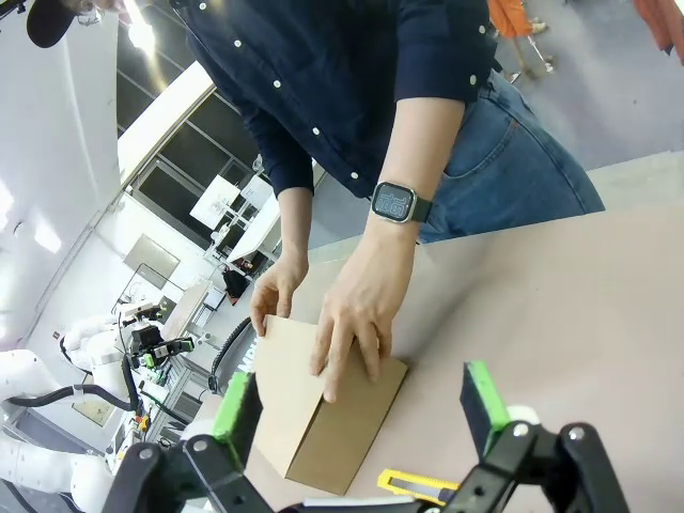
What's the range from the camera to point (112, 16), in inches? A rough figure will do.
Close to 75 in.
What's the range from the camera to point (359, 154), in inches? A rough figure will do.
Close to 24 in.
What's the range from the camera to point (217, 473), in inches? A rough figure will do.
Close to 4 in.
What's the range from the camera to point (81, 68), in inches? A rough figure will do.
Close to 82 in.
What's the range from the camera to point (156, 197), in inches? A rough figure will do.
Close to 225 in.
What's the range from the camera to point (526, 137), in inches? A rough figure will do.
Close to 20 in.
